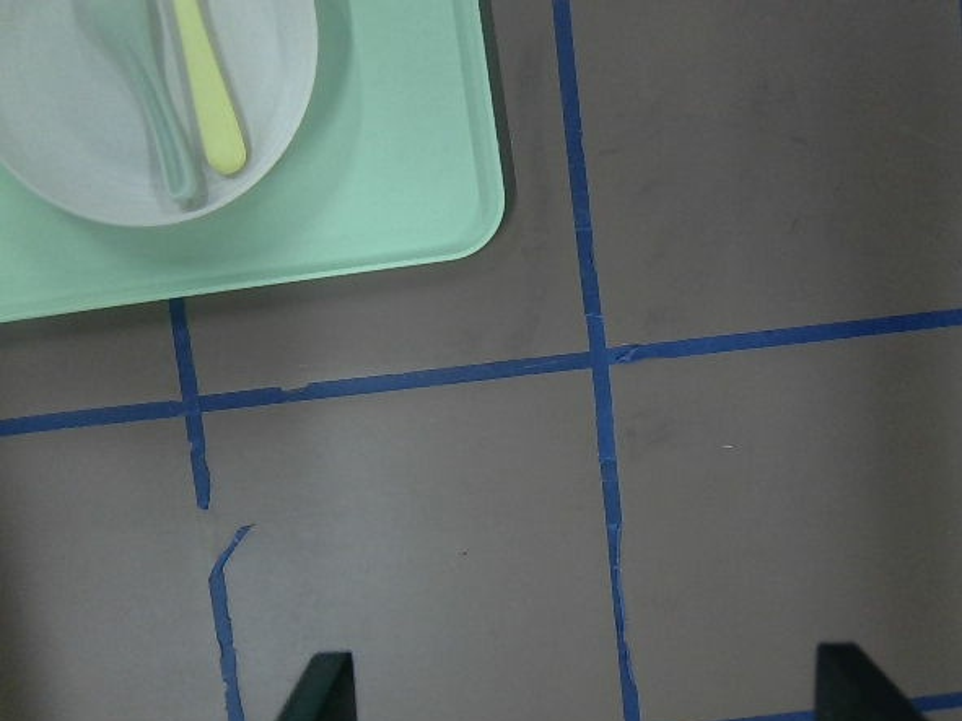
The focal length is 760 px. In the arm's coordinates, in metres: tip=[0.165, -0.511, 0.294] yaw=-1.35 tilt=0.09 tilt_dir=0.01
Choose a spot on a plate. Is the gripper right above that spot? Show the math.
Plate: pixel (74, 131)
Going straight down, the gripper lands at: (540, 479)
Error right in the picture ≈ -0.259 m
Error up in the picture ≈ 0.208 m
Picture right, in the arm's axes = (cos(yaw), sin(yaw)) = (cos(-1.35), sin(-1.35)) = (0.219, -0.976)
Picture up, in the arm's axes = (-sin(yaw), cos(yaw)) = (0.976, 0.219)
Move = error right × picture right + error up × picture up = -0.259 × (0.219, -0.976) + 0.208 × (0.976, 0.219) = (0.146, 0.298) m
Goal = tip + move = (0.165, -0.511) + (0.146, 0.298) = (0.311, -0.213) m
Length of the move = √(0.146² + 0.298²) = 0.332 m
Lined up (within 0.02 m)? 0.332 ≥ 0.02, so no
